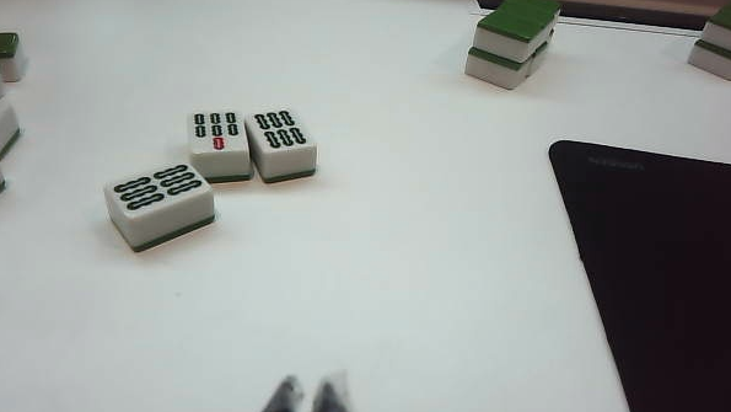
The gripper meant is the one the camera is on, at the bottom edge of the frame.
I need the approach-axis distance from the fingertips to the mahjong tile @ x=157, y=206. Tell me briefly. Looks like 17.0 centimetres.
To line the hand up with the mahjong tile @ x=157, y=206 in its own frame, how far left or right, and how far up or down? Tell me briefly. You'd move 9.2 centimetres left and 6.4 centimetres down.
